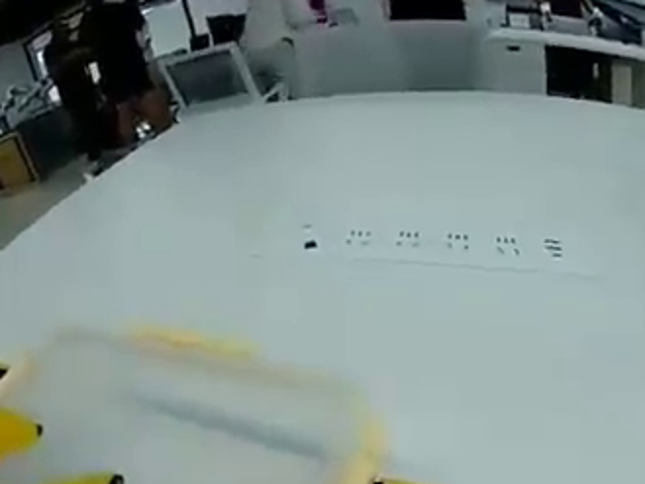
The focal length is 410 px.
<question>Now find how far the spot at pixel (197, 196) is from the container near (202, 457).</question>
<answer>38.4cm.</answer>
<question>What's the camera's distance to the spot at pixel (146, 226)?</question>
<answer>46.9cm.</answer>
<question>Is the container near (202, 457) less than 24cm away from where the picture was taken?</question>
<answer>Yes.</answer>
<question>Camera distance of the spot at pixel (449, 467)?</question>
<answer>17.7cm.</answer>
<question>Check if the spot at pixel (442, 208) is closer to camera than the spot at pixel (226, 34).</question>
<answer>Yes.</answer>
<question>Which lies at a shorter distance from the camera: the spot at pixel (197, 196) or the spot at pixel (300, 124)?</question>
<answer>The spot at pixel (197, 196).</answer>
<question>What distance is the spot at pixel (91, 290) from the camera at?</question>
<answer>36.1cm.</answer>
